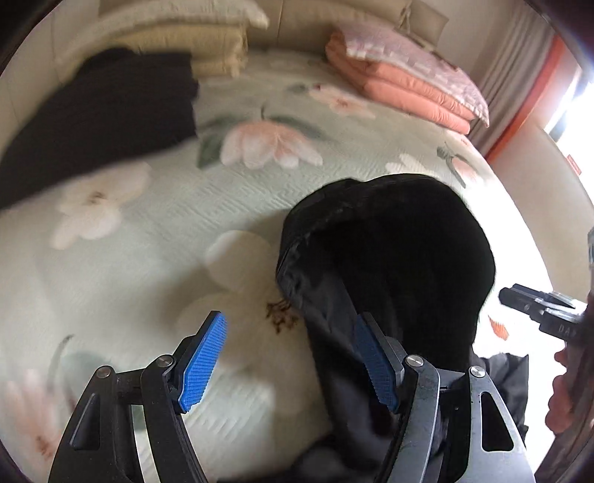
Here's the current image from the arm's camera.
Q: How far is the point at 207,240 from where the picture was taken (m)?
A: 0.255
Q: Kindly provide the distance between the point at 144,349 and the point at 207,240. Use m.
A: 0.143
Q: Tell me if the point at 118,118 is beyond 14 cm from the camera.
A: yep
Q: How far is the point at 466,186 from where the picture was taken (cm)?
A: 47.6
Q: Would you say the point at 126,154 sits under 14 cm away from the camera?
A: nope
